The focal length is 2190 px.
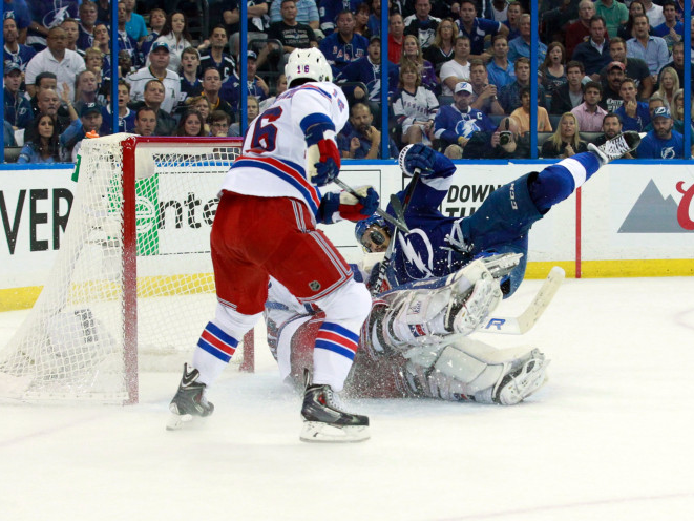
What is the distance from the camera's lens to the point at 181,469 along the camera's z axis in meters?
5.12

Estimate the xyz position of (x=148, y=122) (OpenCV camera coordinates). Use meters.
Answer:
(-1.12, -0.78, 12.38)

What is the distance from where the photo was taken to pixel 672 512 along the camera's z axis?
173 inches

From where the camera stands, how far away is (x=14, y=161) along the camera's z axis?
437 inches

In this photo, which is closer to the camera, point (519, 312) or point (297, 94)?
point (297, 94)

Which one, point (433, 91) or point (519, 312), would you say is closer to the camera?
point (519, 312)

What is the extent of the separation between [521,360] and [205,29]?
264 inches

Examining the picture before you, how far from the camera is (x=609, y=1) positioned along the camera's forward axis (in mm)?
14643

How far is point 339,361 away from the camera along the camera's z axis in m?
5.74

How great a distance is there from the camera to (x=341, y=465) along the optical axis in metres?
5.13

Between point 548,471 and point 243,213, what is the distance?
1183 millimetres

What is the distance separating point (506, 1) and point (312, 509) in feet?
32.5

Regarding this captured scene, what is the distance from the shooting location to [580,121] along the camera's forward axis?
14040mm

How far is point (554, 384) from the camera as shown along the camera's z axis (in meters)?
7.16

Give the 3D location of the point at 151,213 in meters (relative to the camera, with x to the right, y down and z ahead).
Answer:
(-0.79, -0.19, 8.88)

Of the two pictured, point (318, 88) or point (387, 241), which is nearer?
point (318, 88)

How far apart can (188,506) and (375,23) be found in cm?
918

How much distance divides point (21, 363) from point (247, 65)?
624cm

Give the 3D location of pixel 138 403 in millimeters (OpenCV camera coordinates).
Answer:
(-634, 435, 6661)

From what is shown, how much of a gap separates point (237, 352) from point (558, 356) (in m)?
1.23

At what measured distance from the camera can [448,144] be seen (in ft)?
44.7

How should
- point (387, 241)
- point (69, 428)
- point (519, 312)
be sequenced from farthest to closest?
point (519, 312)
point (387, 241)
point (69, 428)

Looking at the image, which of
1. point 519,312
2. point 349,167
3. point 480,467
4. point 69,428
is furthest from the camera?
point 349,167
